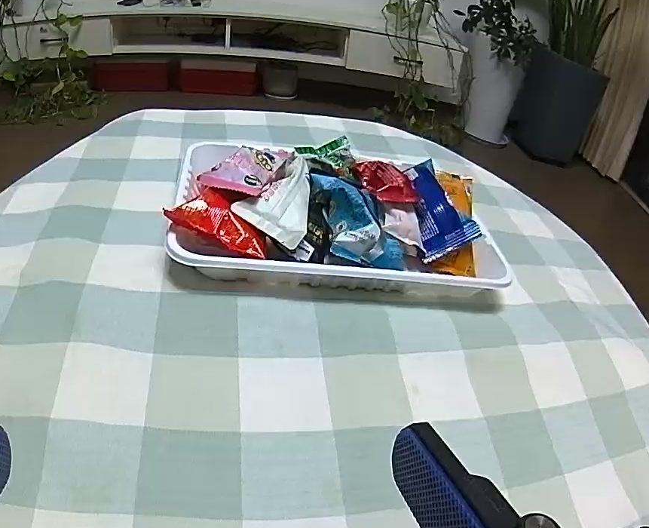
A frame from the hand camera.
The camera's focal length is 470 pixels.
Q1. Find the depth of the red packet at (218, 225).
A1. About 0.325m

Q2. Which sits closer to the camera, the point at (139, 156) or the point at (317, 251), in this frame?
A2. The point at (317, 251)

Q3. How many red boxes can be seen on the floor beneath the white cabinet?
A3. There are two red boxes beneath the white cabinet.

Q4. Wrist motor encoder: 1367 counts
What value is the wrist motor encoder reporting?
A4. 1367 counts

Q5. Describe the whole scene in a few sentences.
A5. A white plastic tray of colourful wrapped packets sits on a table covered with a green and white checked cloth. Behind the table are a low white cabinet, trailing green plants and tall planters near a beige curtain. Dark gripper parts show at the bottom of the view.

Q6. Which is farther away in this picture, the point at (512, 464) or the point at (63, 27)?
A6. The point at (63, 27)

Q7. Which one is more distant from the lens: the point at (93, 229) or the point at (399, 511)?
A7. The point at (93, 229)

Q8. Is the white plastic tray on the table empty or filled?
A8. The tray is filled with a heap of wrapped packets.

